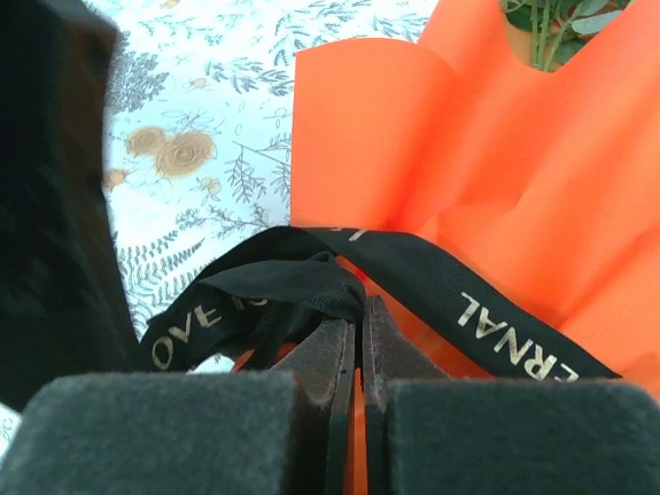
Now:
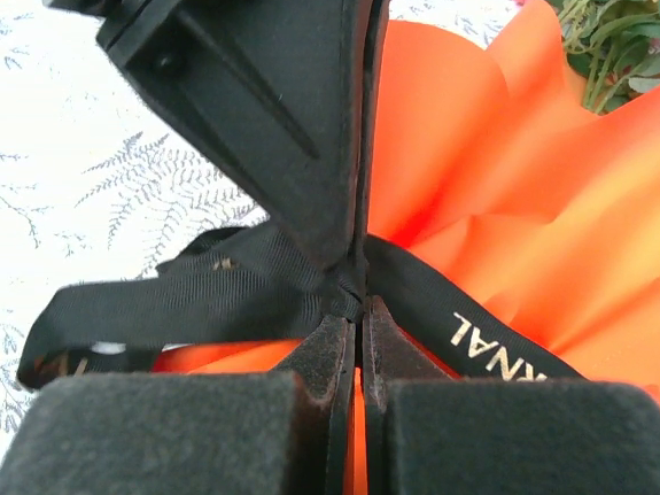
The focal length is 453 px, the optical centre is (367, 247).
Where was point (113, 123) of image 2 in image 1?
hidden
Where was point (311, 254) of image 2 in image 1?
moved
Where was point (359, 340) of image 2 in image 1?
on the gripper
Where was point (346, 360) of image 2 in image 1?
on the gripper
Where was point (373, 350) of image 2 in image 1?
on the gripper
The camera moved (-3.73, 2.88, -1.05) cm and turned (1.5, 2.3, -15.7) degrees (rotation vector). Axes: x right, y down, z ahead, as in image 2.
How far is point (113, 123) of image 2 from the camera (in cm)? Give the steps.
Same point in image 1: hidden, so can't triangulate
Estimated depth ≈ 31.6 cm
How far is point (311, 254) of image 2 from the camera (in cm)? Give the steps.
Same point in image 1: it moved, so can't triangulate
Estimated depth ≈ 14.0 cm
